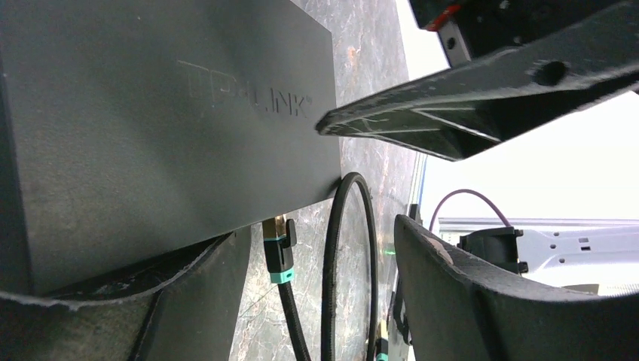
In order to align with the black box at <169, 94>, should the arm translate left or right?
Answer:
left
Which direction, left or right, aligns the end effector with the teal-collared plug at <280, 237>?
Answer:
left
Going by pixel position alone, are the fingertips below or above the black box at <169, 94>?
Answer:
below
